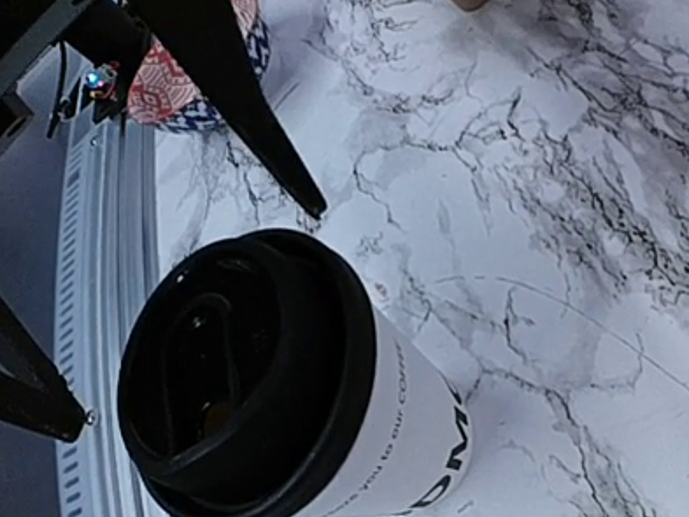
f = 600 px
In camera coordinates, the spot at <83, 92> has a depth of 0.615m.
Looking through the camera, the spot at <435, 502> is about 0.232m away.
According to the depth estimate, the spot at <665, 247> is 0.229m from the camera.
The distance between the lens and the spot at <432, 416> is 0.187m.
